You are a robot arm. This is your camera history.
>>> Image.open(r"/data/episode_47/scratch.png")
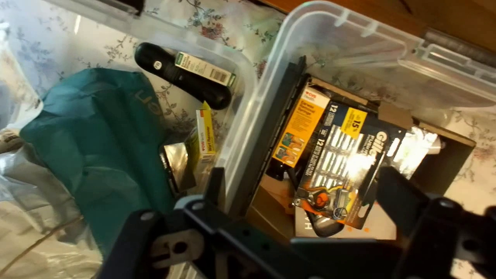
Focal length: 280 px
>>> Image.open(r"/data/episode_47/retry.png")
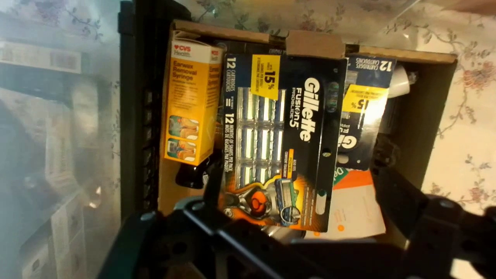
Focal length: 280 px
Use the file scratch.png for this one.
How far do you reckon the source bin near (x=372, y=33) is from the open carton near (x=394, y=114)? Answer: 19.7cm.
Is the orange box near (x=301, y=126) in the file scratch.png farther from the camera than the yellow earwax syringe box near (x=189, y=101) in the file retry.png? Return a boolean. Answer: True
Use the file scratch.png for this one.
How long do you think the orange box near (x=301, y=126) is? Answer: 13.3cm.
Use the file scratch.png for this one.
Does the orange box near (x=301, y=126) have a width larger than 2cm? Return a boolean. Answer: True
